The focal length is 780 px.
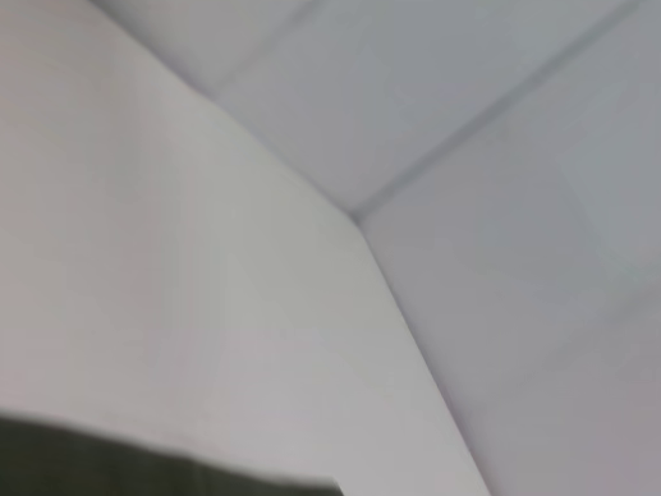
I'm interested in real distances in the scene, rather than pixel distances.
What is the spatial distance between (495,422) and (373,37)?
556 millimetres

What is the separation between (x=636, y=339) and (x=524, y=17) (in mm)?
484

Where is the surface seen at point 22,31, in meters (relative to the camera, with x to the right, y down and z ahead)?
(-0.274, -0.193, 0.685)

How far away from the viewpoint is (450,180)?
1274mm

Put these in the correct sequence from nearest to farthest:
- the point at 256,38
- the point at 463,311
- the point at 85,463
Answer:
1. the point at 85,463
2. the point at 256,38
3. the point at 463,311

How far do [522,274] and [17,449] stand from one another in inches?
34.66

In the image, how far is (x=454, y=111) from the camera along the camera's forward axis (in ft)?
4.073

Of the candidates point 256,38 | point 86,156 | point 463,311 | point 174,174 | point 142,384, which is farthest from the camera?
point 463,311

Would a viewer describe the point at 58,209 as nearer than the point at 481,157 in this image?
Yes

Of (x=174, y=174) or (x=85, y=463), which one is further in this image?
(x=174, y=174)

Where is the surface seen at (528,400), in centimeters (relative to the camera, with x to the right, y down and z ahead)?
(26.7, 20.6, 107.3)

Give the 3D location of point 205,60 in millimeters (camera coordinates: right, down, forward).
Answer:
(-163, -244, 1003)

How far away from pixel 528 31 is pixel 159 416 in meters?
0.893

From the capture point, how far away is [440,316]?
3.933 feet

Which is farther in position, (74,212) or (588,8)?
(588,8)

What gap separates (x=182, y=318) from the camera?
2.011 feet

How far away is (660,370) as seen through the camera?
995 millimetres

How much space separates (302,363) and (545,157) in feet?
1.998

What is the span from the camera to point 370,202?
1332 millimetres

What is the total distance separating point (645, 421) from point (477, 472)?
0.726ft

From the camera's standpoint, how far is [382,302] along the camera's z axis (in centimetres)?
117.6

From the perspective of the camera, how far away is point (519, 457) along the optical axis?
1050 mm

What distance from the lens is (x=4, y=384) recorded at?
405 millimetres
